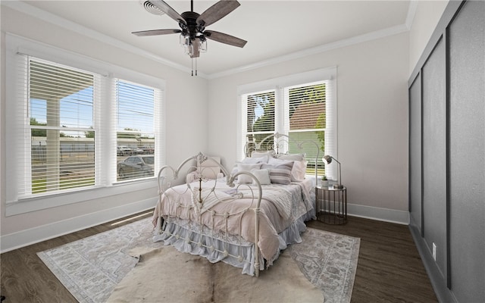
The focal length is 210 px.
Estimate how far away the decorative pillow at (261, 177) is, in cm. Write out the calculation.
Endpoints: (250, 172), (269, 172)
True size ≈ 29.1 cm
Apparent size = 269 - 250 = 19 px
Depth = focal length * true size / apparent size = 210 * 29.1 / 19 = 321.6 cm
